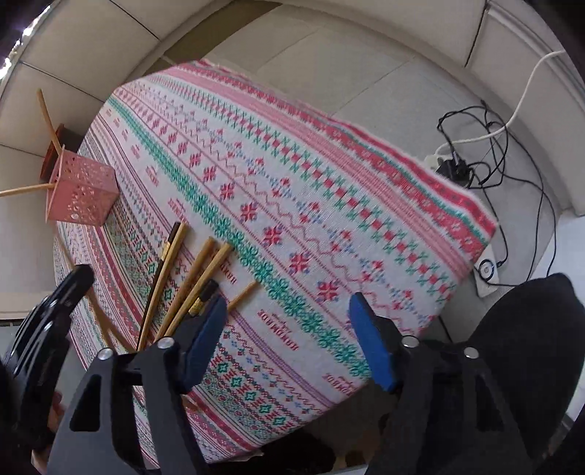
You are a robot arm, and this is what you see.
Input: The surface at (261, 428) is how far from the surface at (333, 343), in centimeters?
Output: About 12.1 centimeters.
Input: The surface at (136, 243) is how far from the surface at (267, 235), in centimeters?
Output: About 16.8 centimeters.
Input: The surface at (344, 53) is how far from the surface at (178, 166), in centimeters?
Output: About 54.6 centimeters.
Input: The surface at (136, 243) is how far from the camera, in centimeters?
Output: About 21.9 centimeters.
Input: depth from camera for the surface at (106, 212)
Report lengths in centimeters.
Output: About 24.2 centimeters.
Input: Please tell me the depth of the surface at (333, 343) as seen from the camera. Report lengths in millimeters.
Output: About 149 millimeters.
